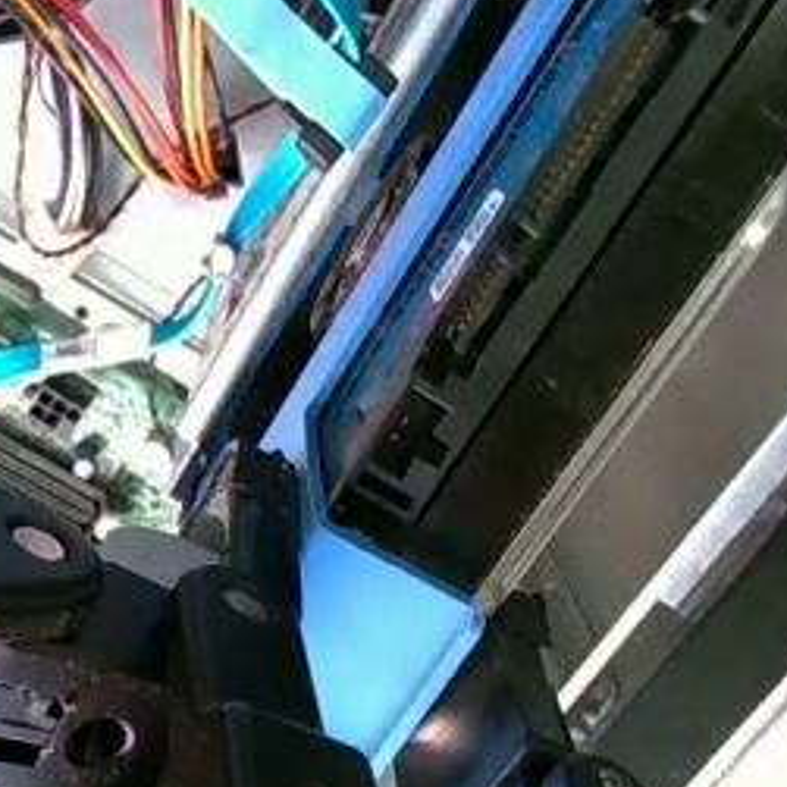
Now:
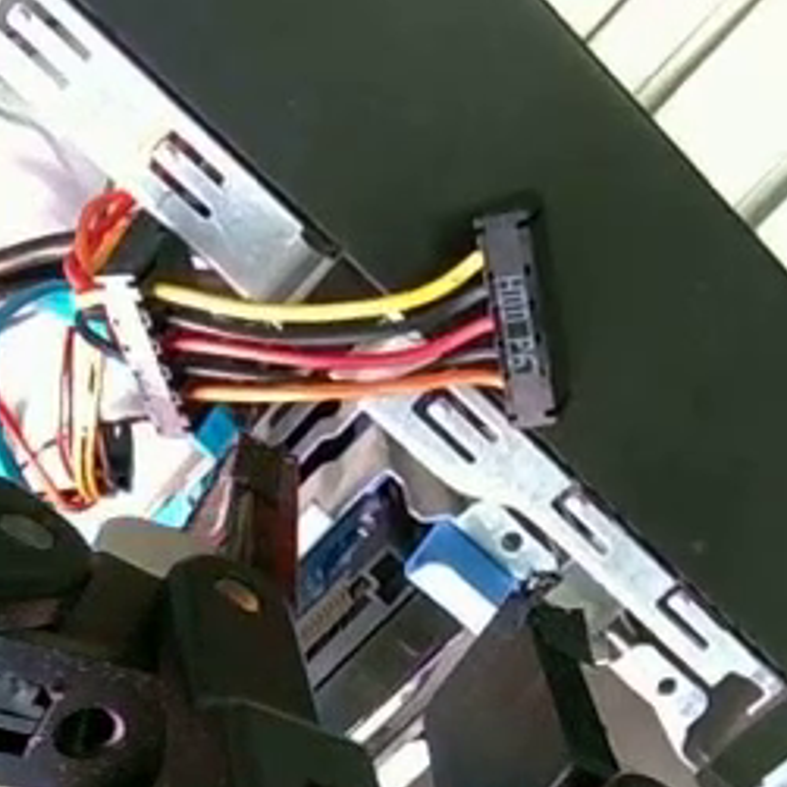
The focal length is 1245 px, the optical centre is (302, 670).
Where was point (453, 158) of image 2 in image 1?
out of view
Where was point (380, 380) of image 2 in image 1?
out of view
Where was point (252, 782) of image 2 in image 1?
on the gripper
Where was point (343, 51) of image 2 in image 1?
out of view
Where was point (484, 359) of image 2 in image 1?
out of view
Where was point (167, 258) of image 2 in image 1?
out of view
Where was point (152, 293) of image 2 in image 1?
out of view
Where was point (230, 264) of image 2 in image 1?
out of view
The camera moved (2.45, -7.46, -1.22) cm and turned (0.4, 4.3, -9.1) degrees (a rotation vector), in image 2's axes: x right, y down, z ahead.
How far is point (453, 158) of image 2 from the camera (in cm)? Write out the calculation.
In image 1: out of view, so can't triangulate
Estimated depth ≈ 14.7 cm
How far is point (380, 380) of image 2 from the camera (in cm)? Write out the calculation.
In image 1: out of view, so can't triangulate
Estimated depth ≈ 15.3 cm
